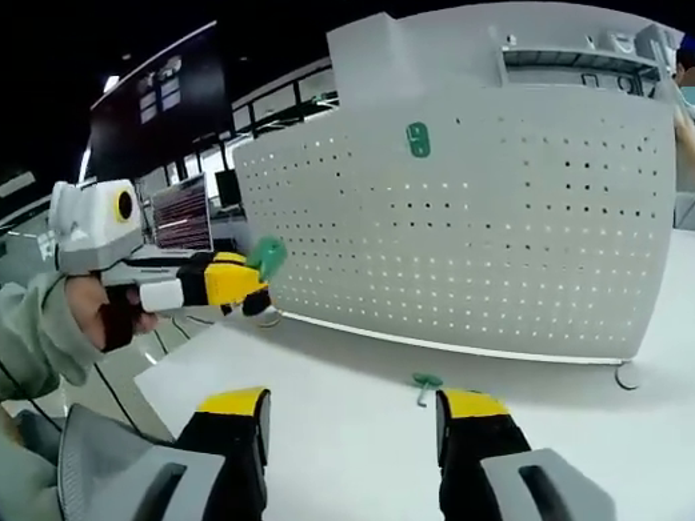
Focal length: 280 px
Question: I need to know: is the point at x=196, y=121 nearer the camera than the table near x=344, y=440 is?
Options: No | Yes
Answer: No

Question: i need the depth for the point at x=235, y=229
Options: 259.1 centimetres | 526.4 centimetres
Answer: 259.1 centimetres

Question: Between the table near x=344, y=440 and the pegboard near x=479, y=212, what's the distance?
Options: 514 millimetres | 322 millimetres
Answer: 322 millimetres

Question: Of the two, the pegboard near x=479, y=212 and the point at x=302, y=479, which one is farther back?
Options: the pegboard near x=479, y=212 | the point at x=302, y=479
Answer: the pegboard near x=479, y=212

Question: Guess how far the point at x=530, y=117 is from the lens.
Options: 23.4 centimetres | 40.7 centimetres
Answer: 23.4 centimetres

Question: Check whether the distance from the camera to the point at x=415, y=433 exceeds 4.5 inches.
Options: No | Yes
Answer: Yes

